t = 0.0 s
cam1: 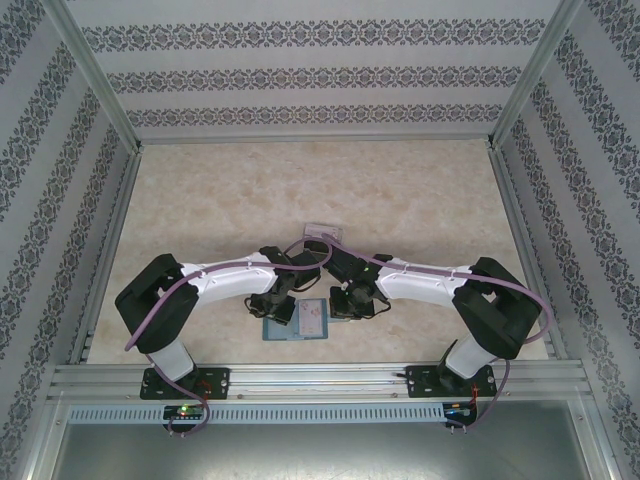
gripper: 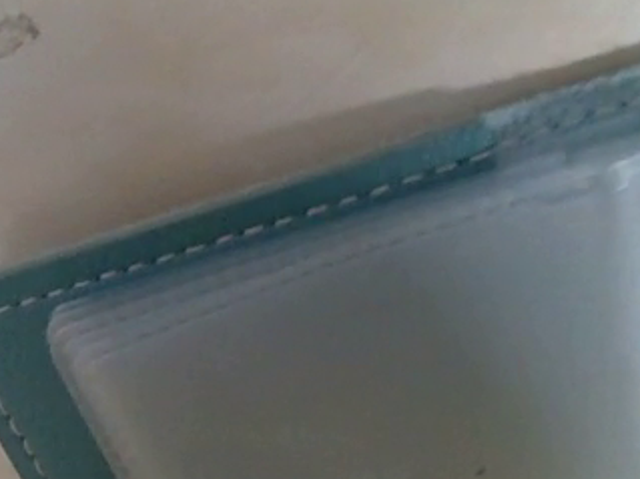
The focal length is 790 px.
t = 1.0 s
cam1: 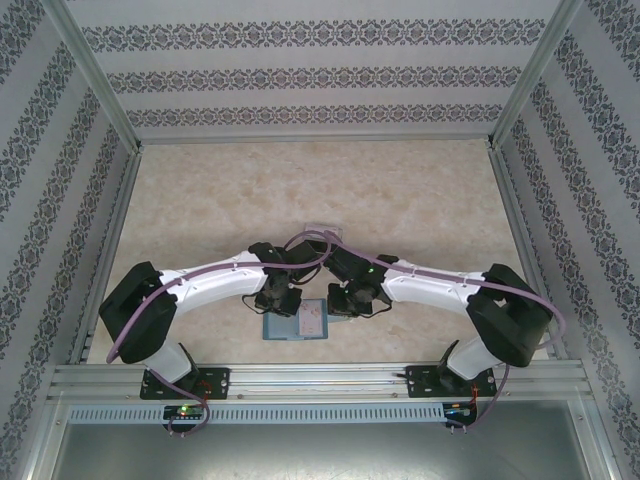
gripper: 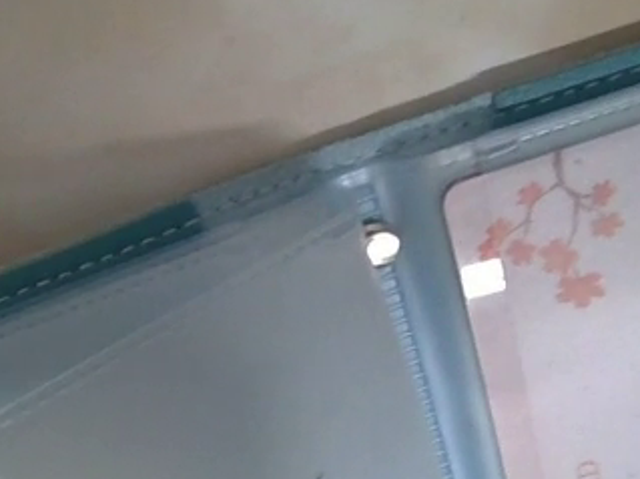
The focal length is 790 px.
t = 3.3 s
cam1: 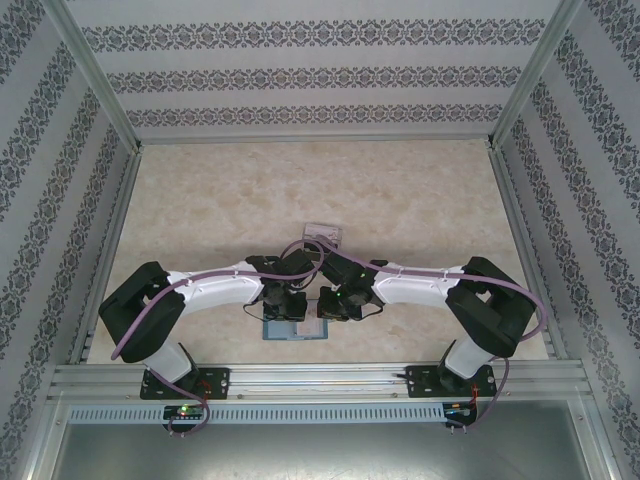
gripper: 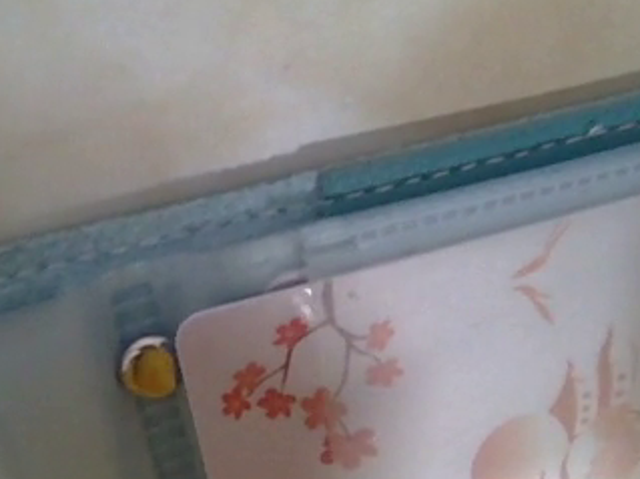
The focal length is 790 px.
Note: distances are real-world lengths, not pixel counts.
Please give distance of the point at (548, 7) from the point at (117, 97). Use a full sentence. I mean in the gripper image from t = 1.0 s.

The actual distance between the point at (548, 7) and the point at (117, 97) is close to 58 millimetres.

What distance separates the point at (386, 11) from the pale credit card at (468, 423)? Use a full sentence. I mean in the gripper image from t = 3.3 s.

The point at (386, 11) and the pale credit card at (468, 423) are 45 millimetres apart.

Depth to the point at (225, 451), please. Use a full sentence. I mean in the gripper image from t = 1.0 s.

The point at (225, 451) has a depth from the camera of 96 millimetres.

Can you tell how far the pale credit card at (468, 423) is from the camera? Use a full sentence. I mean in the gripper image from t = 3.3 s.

From where the picture was taken, the pale credit card at (468, 423) is about 89 millimetres away.

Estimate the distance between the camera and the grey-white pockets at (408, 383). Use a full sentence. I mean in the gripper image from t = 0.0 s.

Along the camera's viewing axis, the grey-white pockets at (408, 383) are 86 millimetres out.

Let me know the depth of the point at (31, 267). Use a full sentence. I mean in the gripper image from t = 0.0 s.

In camera coordinates, the point at (31, 267) has a depth of 83 millimetres.

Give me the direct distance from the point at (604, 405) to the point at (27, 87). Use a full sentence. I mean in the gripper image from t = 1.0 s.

The real-world distance between the point at (604, 405) and the point at (27, 87) is approximately 94 millimetres.

